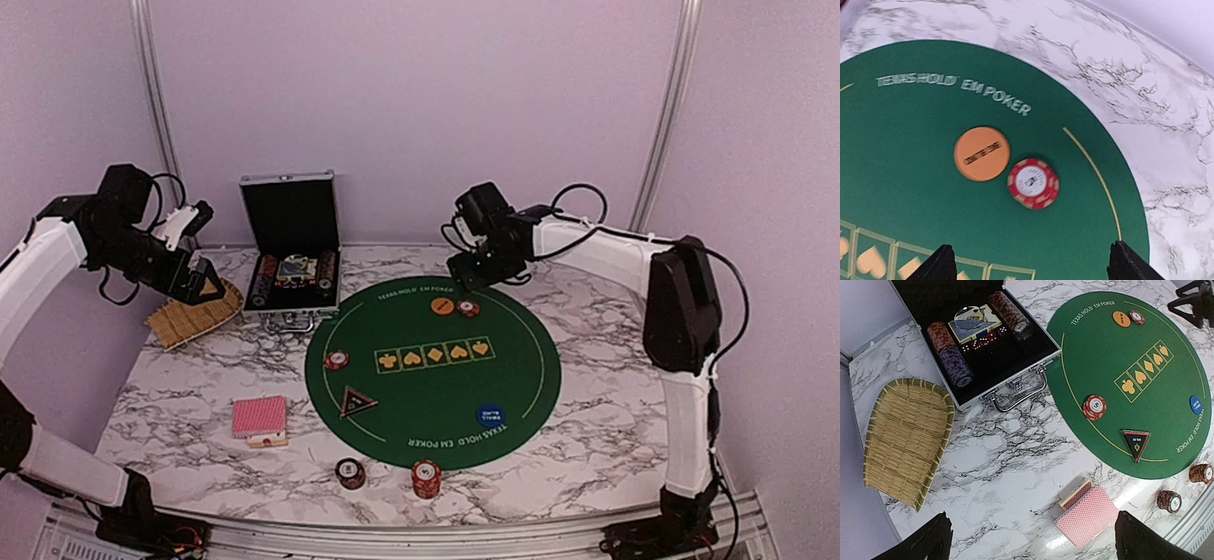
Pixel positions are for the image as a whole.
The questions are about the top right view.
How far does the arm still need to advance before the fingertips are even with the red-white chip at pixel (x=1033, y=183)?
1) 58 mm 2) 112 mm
2
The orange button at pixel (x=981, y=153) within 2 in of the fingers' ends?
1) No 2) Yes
1
